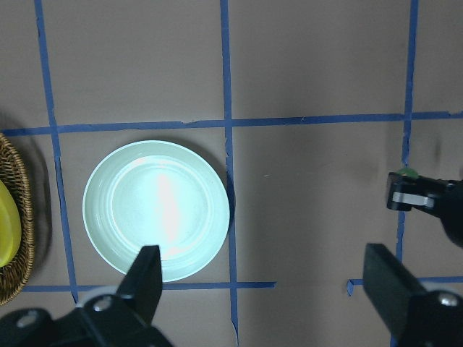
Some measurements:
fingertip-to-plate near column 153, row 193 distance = 13.1 inches.
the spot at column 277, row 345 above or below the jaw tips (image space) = Below.
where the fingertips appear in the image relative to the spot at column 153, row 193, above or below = Below.
